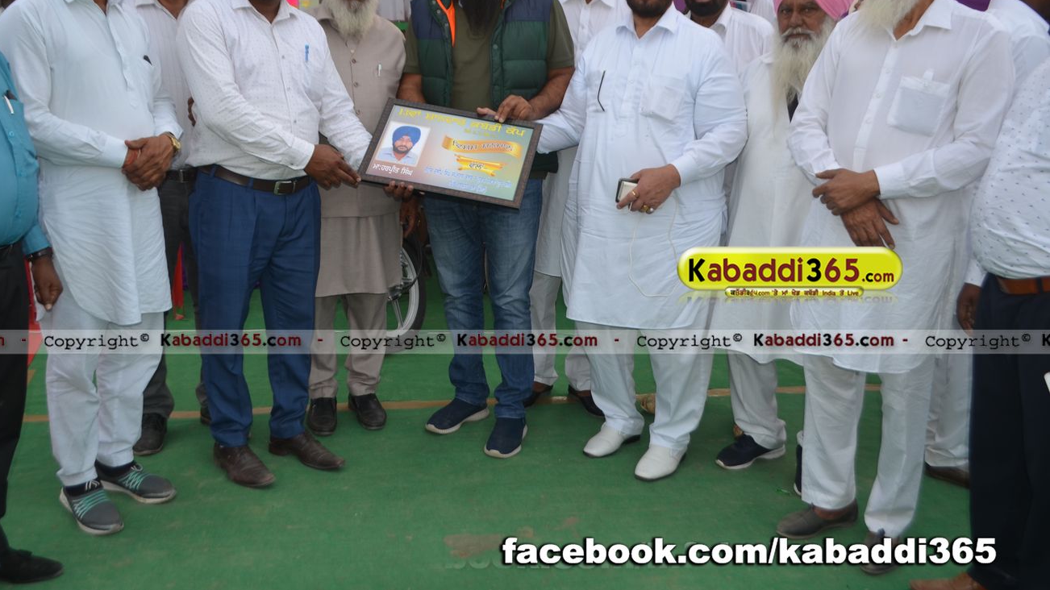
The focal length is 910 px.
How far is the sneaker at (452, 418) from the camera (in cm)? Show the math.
Opposite edges: (425, 430), (485, 403)
True size across the line of sight ≈ 24.0 cm
Apparent size = √((485 − 425)² + (430 − 403)²) = 66 px
Depth = focal length × true size ÷ apparent size = 910 × 24.0 ÷ 66 = 330.9 cm
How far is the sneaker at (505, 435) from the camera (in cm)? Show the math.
Opposite edges: (488, 438), (524, 438)
True size across the line of sight ≈ 12.8 cm
Apparent size = 524 − 488 = 36 px
Depth = focal length × true size ÷ apparent size = 910 × 12.8 ÷ 36 = 323.6 cm
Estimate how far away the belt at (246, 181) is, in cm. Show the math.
Opposite edges: (196, 169), (311, 183)
True size across the line of sight ≈ 36.5 cm
Apparent size = √((311 − 196)² + (183 − 169)²) = 116 px
Depth = focal length × true size ÷ apparent size = 910 × 36.5 ÷ 116 = 286.3 cm
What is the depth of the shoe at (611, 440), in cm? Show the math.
Opposite edges: (590, 457), (635, 434)
True size across the line of sight ≈ 17.8 cm
Apparent size = √((635 − 590)² + (457 − 434)²) = 51 px
Depth = focal length × true size ÷ apparent size = 910 × 17.8 ÷ 51 = 317.6 cm
